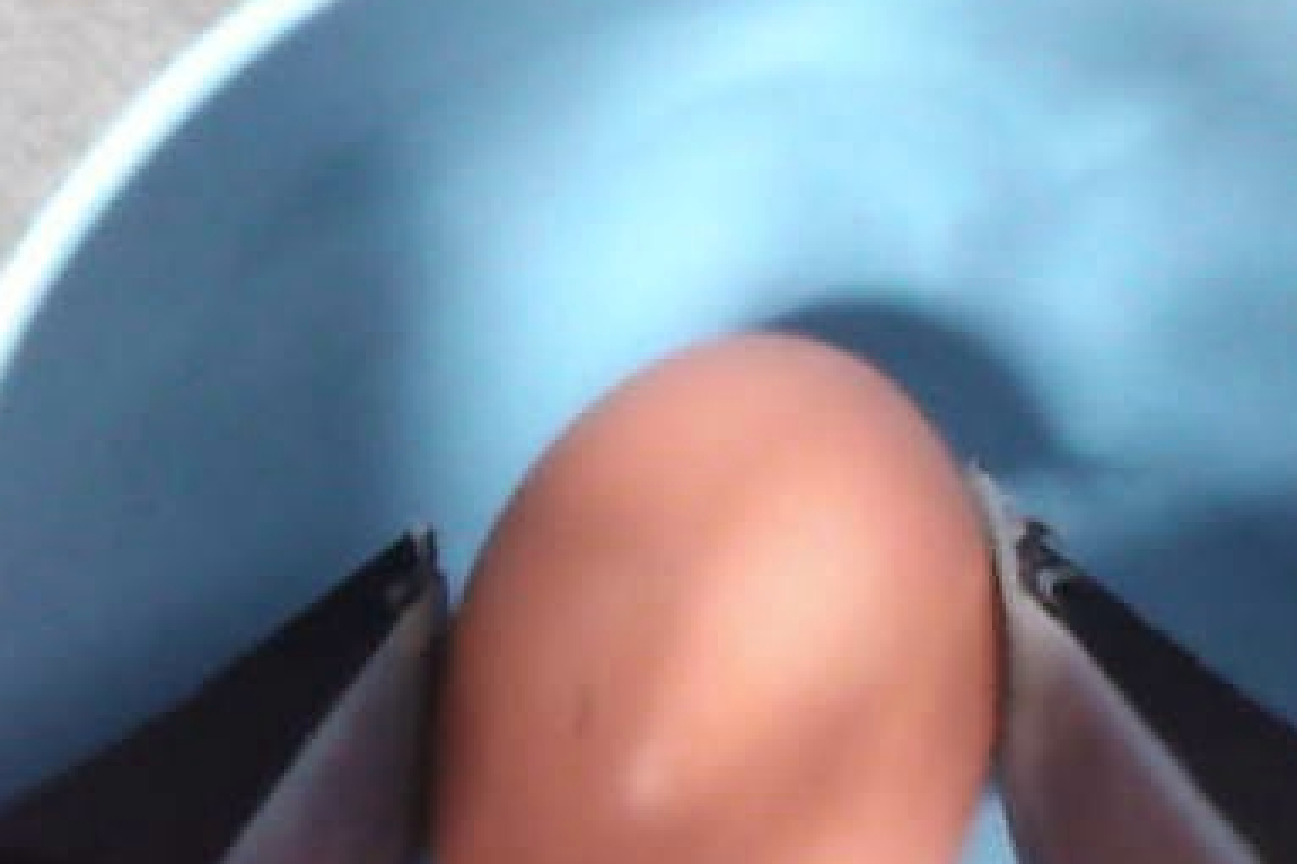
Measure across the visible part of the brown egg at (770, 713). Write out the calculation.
Physical size ≈ 4.0 cm
Opposite edges: (441, 713), (993, 713)
Size in the image = 993 − 441 = 552 px
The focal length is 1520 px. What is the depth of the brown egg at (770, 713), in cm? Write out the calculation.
Depth = focal length × physical size ÷ size in the image = 1520 × 4.0 ÷ 552 = 11.0 cm
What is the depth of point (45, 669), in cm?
11.1
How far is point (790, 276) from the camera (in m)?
0.138
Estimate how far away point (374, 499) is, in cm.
13.5
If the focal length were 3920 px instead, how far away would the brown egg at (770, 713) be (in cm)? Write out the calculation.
Depth = focal length × physical size ÷ size in the image = 3920 × 4.0 ÷ 552 = 28.4 cm
